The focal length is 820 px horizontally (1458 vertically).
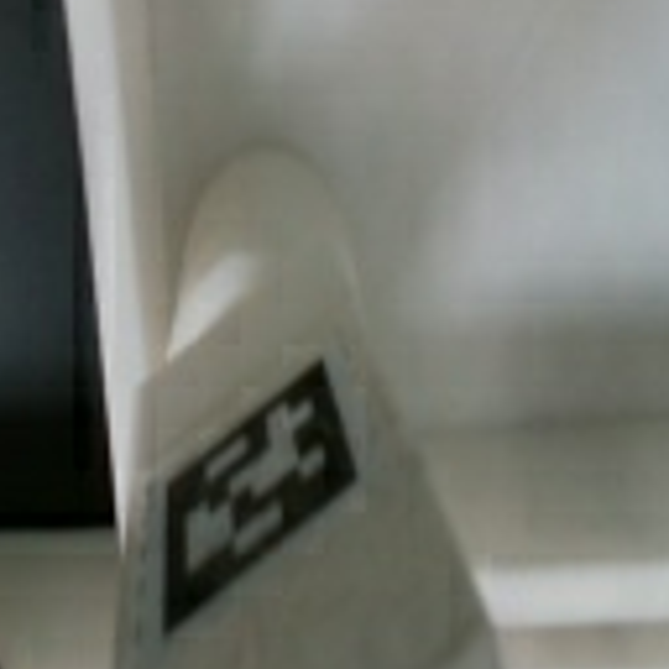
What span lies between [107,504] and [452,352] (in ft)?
0.24

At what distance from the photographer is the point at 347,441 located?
0.287 ft

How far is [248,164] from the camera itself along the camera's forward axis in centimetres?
14.7

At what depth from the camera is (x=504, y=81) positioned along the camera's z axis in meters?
0.15

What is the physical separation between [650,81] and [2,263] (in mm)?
120

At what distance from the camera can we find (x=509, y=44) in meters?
0.15

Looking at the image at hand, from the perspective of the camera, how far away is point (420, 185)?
151 millimetres

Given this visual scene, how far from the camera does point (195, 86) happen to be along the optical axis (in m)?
0.14

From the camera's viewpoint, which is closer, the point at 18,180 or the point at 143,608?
the point at 143,608

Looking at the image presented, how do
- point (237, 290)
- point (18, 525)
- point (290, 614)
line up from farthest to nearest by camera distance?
point (18, 525)
point (237, 290)
point (290, 614)

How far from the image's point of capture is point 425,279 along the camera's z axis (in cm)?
15.6

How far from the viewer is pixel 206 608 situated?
0.08 metres

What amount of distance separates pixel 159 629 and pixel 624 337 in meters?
0.11

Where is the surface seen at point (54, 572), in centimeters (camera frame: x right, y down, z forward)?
(-5.5, 2.6, 16.0)

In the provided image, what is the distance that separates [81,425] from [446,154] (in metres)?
0.08

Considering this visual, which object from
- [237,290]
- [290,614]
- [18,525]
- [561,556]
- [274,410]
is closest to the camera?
[290,614]

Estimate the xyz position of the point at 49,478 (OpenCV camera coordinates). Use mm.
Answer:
(-58, 17, 167)

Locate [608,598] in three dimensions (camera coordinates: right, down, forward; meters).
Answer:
(0.048, 0.026, 0.150)

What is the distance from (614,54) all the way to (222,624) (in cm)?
10.1

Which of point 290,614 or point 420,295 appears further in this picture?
point 420,295

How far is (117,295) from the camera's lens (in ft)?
0.41

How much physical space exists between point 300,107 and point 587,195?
5.3cm

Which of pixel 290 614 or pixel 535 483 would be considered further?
pixel 535 483
